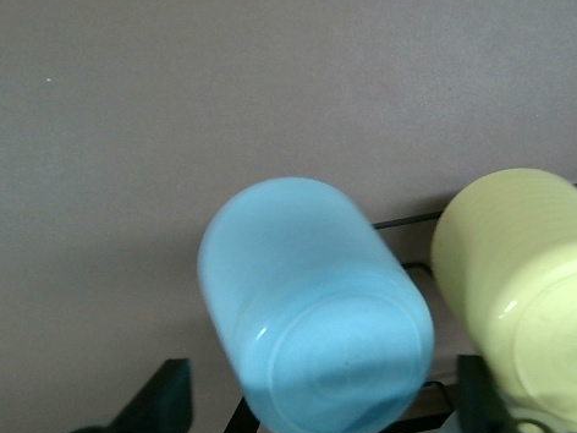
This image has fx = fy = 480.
Input: Is the yellow cup near x=565, y=300 to the gripper's left or to its right?
Output: right
Input: Please state the horizontal and vertical adjustment that aligns the gripper's axis with the light blue cup near x=316, y=318. Measure in inches. Positive means right and up.
Output: (0.0, 1.2)
